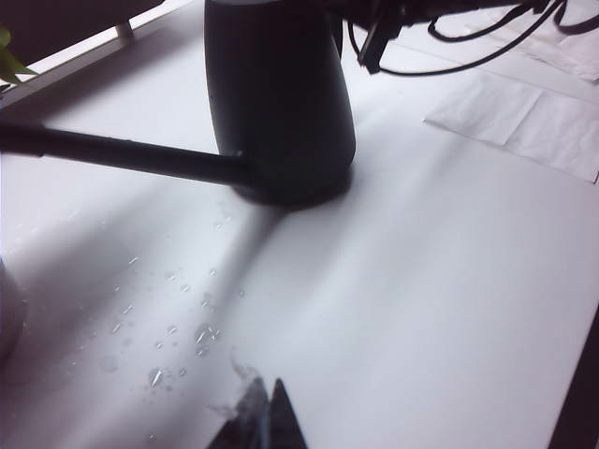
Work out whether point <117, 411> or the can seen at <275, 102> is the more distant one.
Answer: the can seen at <275, 102>
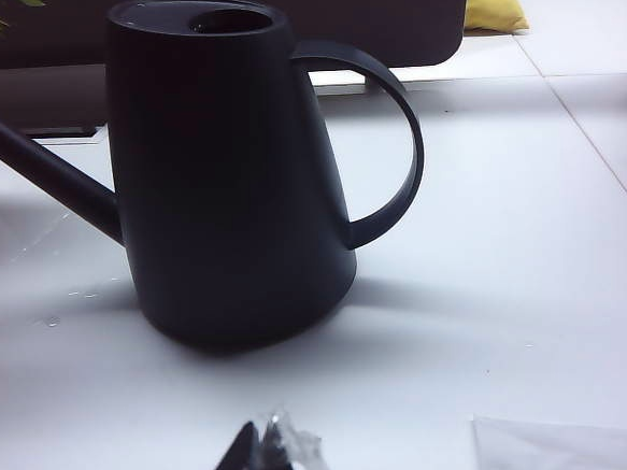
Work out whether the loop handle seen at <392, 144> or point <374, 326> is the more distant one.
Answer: the loop handle seen at <392, 144>
